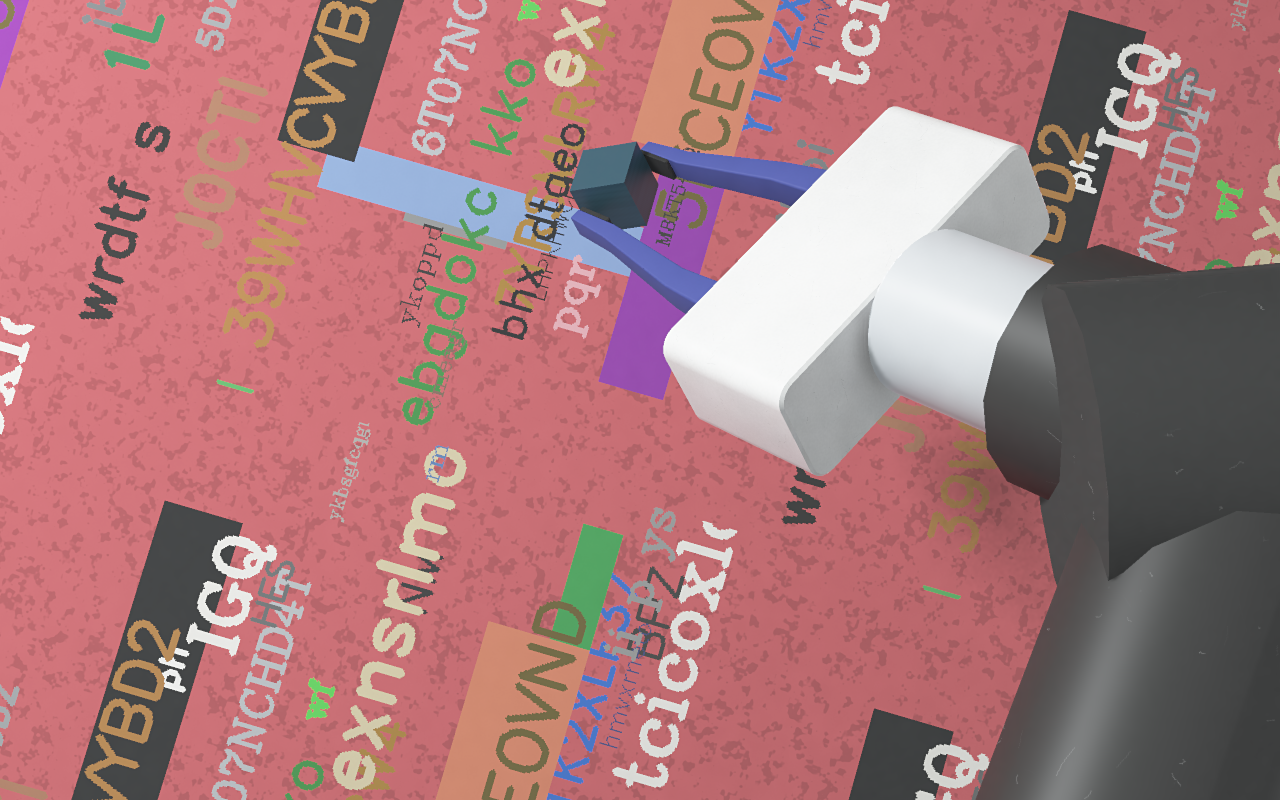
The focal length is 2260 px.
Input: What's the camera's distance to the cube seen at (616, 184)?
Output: 0.826m
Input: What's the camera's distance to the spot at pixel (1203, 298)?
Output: 0.618m
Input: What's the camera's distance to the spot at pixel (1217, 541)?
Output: 0.594m
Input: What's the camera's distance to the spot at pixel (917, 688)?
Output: 0.982m
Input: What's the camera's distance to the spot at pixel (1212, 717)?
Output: 0.578m
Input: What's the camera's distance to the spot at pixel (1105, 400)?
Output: 0.596m
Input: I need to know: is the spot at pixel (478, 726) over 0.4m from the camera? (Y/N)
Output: Y
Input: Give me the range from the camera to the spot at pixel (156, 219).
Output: 1.002m
